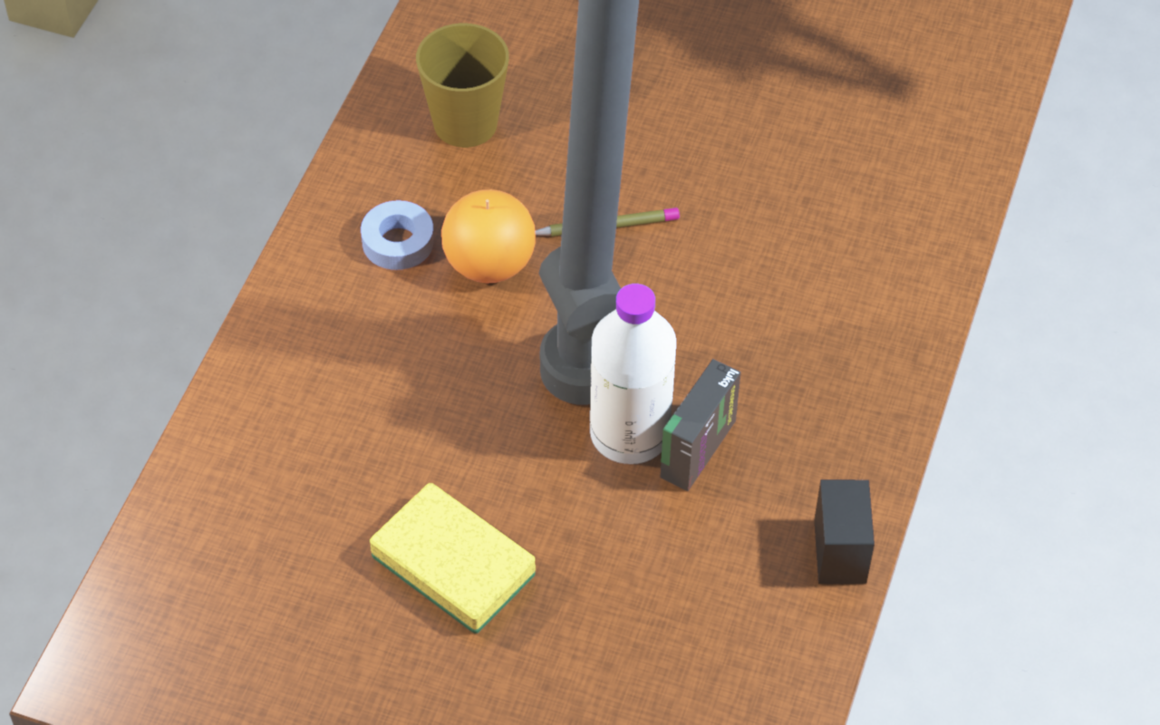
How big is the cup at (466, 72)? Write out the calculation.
Physical span: about 11.0 cm
Endpoints: (453, 23), (485, 141)
Span in the image = sqrt((485 - 453)^2 + (141 - 23)^2) = 122 px
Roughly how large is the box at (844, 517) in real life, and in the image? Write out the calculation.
Physical span: about 8.3 cm
Endpoints: (844, 479), (844, 583)
Span in the image = 583 - 479 = 104 px
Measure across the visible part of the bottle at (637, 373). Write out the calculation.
Physical span: about 6.4 cm
Endpoints: (592, 372), (672, 374)
Span in the image = sqrt((672 - 592)^2 + (374 - 372)^2) = 80 px
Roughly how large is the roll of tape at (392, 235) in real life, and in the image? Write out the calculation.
Physical span: about 6.2 cm
Endpoints: (362, 235), (432, 235)
Span in the image = 432 - 362 = 70 px
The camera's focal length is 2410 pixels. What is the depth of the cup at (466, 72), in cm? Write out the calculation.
Distance = focal length * physical span / span in the image = 2410 * 11.0 / 122 = 217.3 cm
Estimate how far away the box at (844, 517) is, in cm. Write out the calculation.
Distance = focal length * physical span / span in the image = 2410 * 8.3 / 104 = 192.3 cm
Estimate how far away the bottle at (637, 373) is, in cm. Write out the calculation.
Distance = focal length * physical span / span in the image = 2410 * 6.4 / 80 = 192.8 cm
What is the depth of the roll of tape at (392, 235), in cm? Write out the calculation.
Distance = focal length * physical span / span in the image = 2410 * 6.2 / 70 = 213.5 cm
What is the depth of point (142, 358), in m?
3.199
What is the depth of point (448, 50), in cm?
219.0
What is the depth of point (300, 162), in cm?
340.4
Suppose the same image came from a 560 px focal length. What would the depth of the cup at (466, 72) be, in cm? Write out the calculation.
Distance = focal length * physical span / span in the image = 560 * 11.0 / 122 = 50.5 cm
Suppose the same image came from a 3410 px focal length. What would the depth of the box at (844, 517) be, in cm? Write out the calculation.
Distance = focal length * physical span / span in the image = 3410 * 8.3 / 104 = 272.1 cm
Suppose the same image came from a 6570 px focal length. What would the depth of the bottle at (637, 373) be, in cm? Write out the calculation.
Distance = focal length * physical span / span in the image = 6570 * 6.4 / 80 = 525.6 cm
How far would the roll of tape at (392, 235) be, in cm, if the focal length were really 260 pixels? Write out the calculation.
Distance = focal length * physical span / span in the image = 260 * 6.2 / 70 = 23.0 cm
